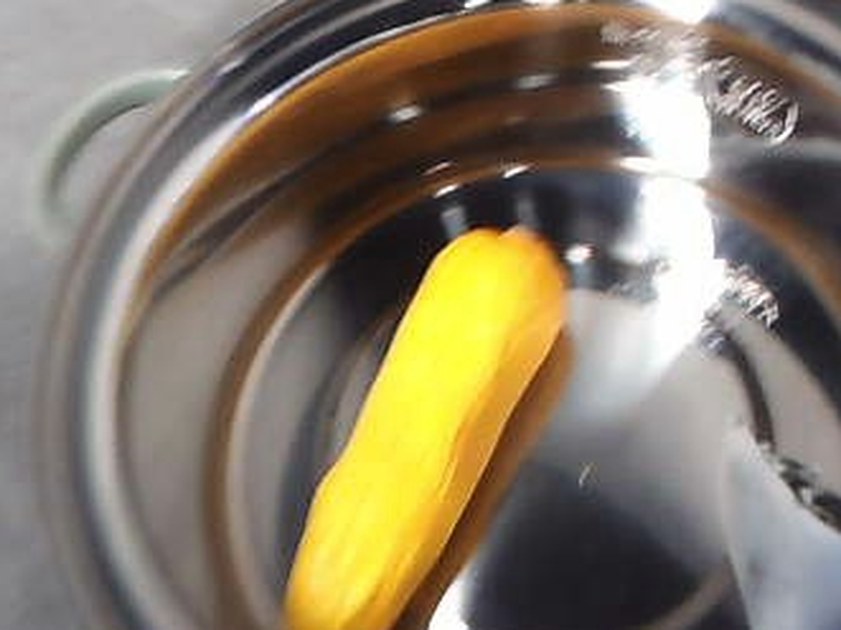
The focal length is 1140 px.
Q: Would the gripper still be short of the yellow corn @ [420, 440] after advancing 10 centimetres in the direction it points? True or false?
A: true
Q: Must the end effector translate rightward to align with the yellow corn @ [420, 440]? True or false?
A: true
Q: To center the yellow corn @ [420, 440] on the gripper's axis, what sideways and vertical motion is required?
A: right by 2.3 centimetres, down by 8.5 centimetres
